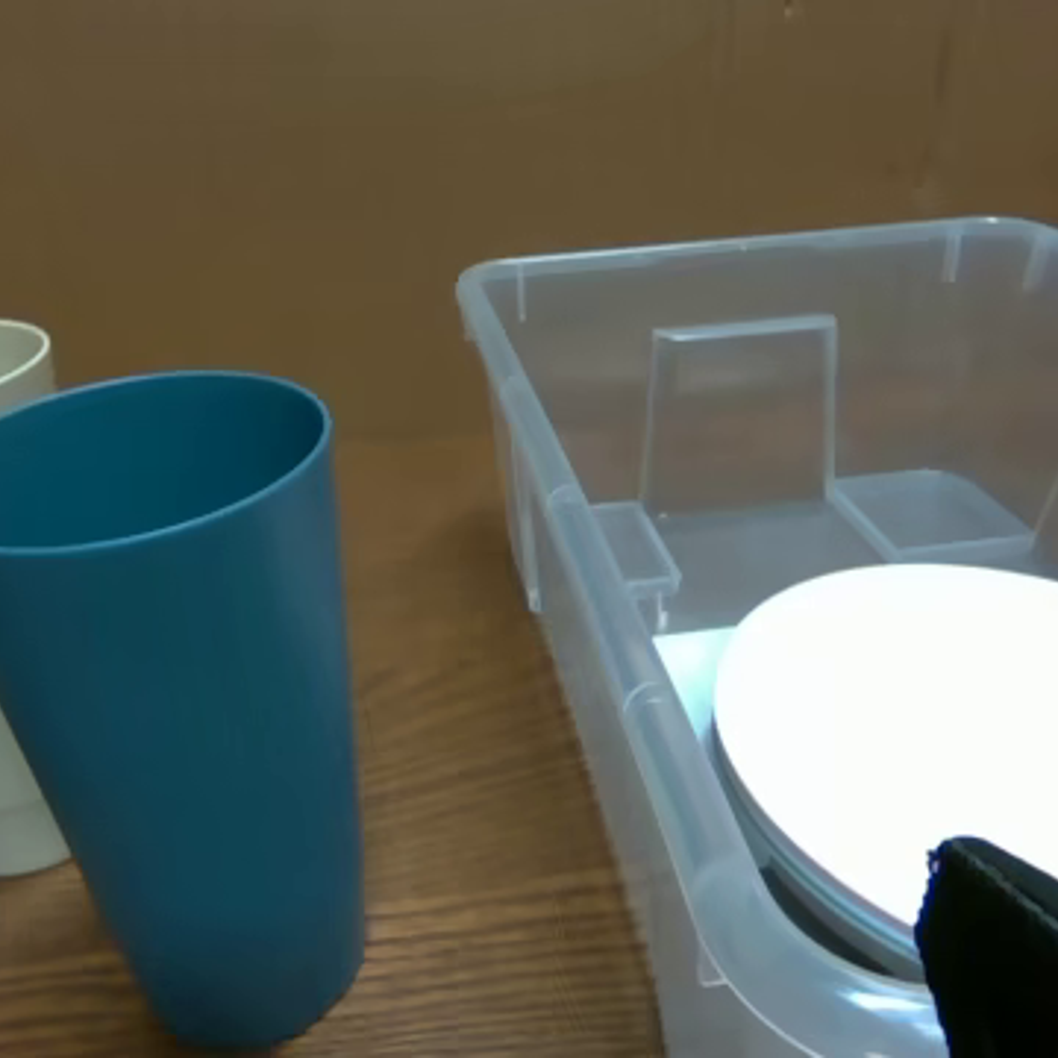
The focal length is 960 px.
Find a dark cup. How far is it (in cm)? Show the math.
Position in the image: (227, 812)
Edge pixels: (11, 725), (348, 700)
Size in the image = sqrt((348 - 11)**2 + (725 - 700)**2) = 338 px
True size ~ 7.3 cm
Depth = focal length * true size / size in the image = 960 * 7.3 / 338 = 20.7 cm
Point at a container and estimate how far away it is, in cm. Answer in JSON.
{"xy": [800, 407], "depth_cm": 47.9}
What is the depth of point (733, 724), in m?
0.308
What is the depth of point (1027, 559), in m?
0.440
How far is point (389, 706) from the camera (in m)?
0.384
